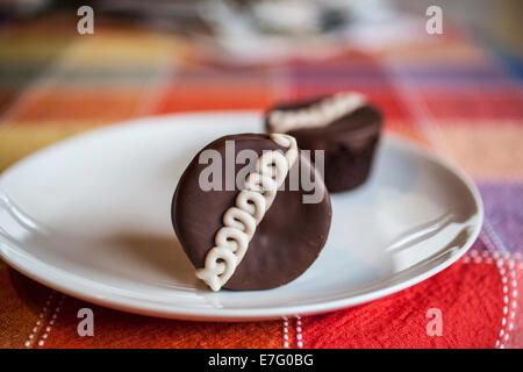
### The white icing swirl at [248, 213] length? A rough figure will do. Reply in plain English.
I make the white icing swirl at [248, 213] about 6 centimeters.

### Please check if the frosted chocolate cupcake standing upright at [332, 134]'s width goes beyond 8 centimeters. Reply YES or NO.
NO

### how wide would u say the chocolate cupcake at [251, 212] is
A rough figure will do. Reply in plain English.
6 centimeters wide.

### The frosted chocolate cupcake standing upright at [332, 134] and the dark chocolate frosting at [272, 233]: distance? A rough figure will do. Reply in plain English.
They're about 10 centimeters apart.

